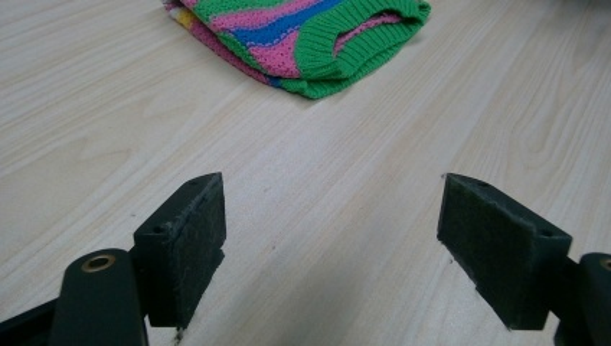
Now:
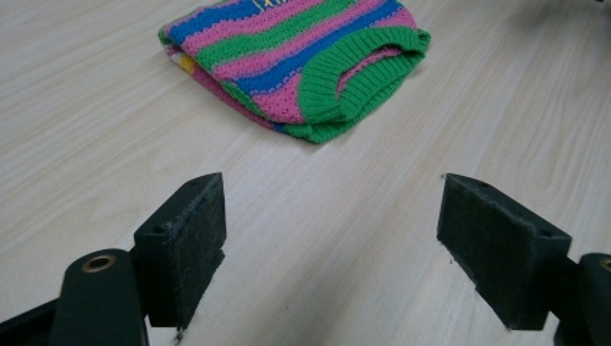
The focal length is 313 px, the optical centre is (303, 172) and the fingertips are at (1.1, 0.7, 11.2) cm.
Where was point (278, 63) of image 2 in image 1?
[276, 20]
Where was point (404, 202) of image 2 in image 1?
[396, 158]
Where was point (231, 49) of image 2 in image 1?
[229, 3]
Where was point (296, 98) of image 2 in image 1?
[292, 53]
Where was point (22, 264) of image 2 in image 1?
[8, 195]
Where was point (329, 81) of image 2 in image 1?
[326, 39]
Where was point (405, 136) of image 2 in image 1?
[400, 98]
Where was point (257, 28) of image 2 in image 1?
out of view
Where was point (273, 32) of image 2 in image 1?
out of view
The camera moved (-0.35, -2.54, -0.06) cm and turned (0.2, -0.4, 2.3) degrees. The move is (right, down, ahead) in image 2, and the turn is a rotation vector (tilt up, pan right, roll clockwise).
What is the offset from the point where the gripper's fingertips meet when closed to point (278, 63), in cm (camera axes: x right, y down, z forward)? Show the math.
In image 1: (276, 20)
Lens distortion: small
With the camera's turn undone = (276, 20) rotated by (-0.2, 0.4, -2.3) degrees = (272, 23)
Disparity in y = 23 - 63 = -40 px
Pixels from centre = 23 - 172 = -149 px
Depth = (focal length · move down - pixels from centre · move ahead) / disparity = (313 · (-2.54) - (-149) · (-0.06)) / (-40) = (-795.02 - 8.94) / (-40) = -803.96 / (-40) = 20.1 cm
Right of the camera = (x - centre x) · depth / focal length = (278 - 303) · 20.1 / 313 = -1.6 cm
Down from the camera = (y - centre y) · depth / focal length = (63 - 172) · 20.1 / 313 = -7.0 cm
Offset = (right, down, depth) - fingertips = (-1.6, -7.0, 20.1) - (1.1, 0.7, 11.2) = (-2.7, -7.7, 8.9) cm
Between the fingers? no
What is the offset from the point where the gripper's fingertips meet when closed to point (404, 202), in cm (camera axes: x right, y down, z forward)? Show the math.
In image 1: (396, 158)
Lens distortion: small
With the camera's turn undone = (396, 158) rotated by (-0.2, 0.4, -2.3) degrees = (398, 155)
Disparity in y = 155 - 202 = -47 px
Pixels from centre = 155 - 172 = -17 px
Depth = (focal length · move down - pixels from centre · move ahead) / disparity = (313 · (-2.54) - (-17) · (-0.06)) / (-47) = (-795.02 - 1.02) / (-47) = -796.04 / (-47) = 16.9 cm
Right of the camera = (x - centre x) · depth / focal length = (404 - 303) · 16.9 / 313 = 5.5 cm
Down from the camera = (y - centre y) · depth / focal length = (202 - 172) · 16.9 / 313 = 1.6 cm
Offset = (right, down, depth) - fingertips = (5.5, 1.6, 16.9) - (1.1, 0.7, 11.2) = (4.4, 0.9, 5.7) cm
Between the fingers? no
